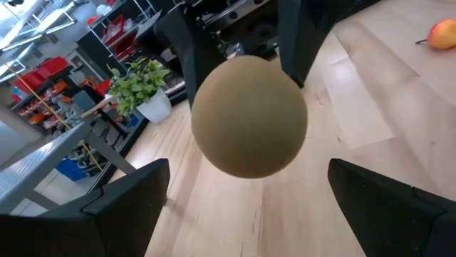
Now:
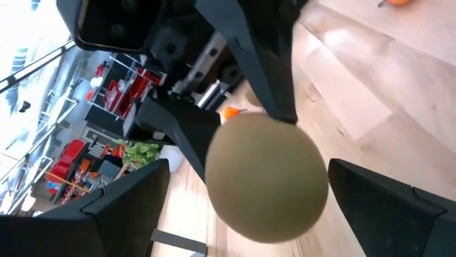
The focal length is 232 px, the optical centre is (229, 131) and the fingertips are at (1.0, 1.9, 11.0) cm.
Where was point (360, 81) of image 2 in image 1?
[374, 100]
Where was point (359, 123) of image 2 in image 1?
[359, 136]
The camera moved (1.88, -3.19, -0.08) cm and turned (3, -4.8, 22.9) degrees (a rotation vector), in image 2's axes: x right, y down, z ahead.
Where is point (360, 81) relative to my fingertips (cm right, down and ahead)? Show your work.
In image 1: (374, 100)
Lens distortion: small
Corrected for the turn = (374, 100) rotated by (-3, 4.8, -22.9) degrees = (377, 51)
Parallax in y = 51 - 81 = -30 px
Pixels from centre = 51 - 131 = -80 px
Depth = (focal length * move down - pixels from centre * move ahead) / parallax = (232 * (-3.19) - (-80) * (-0.08)) / (-30) = (-740.08 - 6.4) / (-30) = -746.48 / (-30) = 24.9 cm
Right of the camera = (x - centre x) * depth / focal length = (360 - 229) * 24.9 / 232 = 14.1 cm
Down from the camera = (y - centre y) * depth / focal length = (81 - 131) * 24.9 / 232 = -5.4 cm
From the fingertips = (right, down, depth) - fingertips = (14.1, -5.4, 24.9) - (1.0, 1.9, 11.0) = (13.1, -7.3, 13.9) cm
If I closed now, would that point be between the fingertips? no
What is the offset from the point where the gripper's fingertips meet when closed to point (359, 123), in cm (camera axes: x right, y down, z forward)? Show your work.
In image 1: (359, 136)
Lens distortion: small
Corrected for the turn = (359, 136) rotated by (-3, 4.8, -22.9) degrees = (378, 91)
Parallax in y = 91 - 123 = -32 px
Pixels from centre = 91 - 131 = -40 px
Depth = (focal length * move down - pixels from centre * move ahead) / parallax = (232 * (-3.19) - (-40) * (-0.08)) / (-32) = (-740.08 - 3.2) / (-32) = -743.28 / (-32) = 23.2 cm
Right of the camera = (x - centre x) * depth / focal length = (359 - 229) * 23.2 / 232 = 13.0 cm
Down from the camera = (y - centre y) * depth / focal length = (123 - 131) * 23.2 / 232 = -0.8 cm
From the fingertips = (right, down, depth) - fingertips = (13.0, -0.8, 23.2) - (1.0, 1.9, 11.0) = (12.0, -2.7, 12.2) cm
If I closed now, would that point be between the fingertips? no
